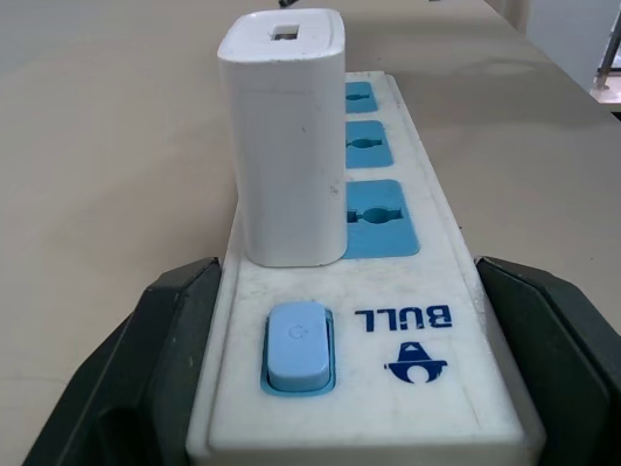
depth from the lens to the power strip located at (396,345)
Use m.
~0.081 m.
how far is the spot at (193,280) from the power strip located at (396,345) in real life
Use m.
~0.038 m.
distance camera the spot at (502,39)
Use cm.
~35.4 cm.
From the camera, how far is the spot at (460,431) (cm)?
~6.8 cm.
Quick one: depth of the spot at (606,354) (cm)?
~6.3 cm.
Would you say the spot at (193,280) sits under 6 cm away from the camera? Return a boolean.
False
